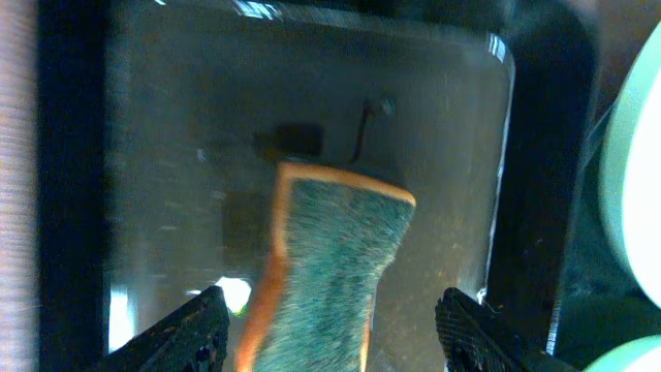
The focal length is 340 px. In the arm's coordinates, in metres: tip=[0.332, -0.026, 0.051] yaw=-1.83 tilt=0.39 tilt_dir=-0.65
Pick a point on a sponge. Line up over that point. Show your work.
Sponge: at (343, 213)
Spot straight below the gripper: (318, 266)
Gap right in the picture ~ 0.009 m
Gap up in the picture ~ 0.020 m
Picture right, in the arm's axes = (cos(yaw), sin(yaw)) = (cos(-1.83), sin(-1.83)) = (-0.256, -0.967)
Picture up, in the arm's axes = (-sin(yaw), cos(yaw)) = (0.967, -0.256)
Move = gap right * picture right + gap up * picture up = 0.009 * (-0.256, -0.967) + 0.020 * (0.967, -0.256) = (0.017, -0.014) m
New position = tip + move = (0.332, -0.026) + (0.017, -0.014) = (0.349, -0.040) m
Distance to move = sqrt(0.017**2 + (-0.014)**2) = 0.022 m
Lined up before moving (within 0.02 m)? 0.022 >= 0.02, so no
